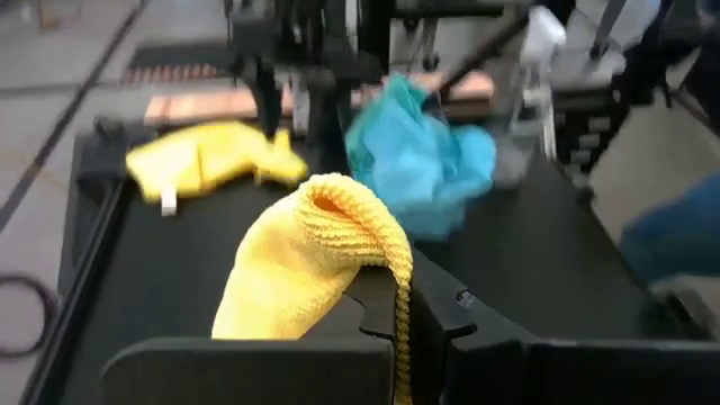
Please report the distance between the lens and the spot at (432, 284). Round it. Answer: Approx. 8 cm
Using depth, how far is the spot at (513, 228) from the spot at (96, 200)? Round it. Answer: Approx. 68 cm
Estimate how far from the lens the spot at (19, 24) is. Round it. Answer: Approx. 287 cm
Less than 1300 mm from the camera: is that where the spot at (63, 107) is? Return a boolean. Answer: False
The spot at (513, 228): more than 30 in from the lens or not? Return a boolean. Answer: False
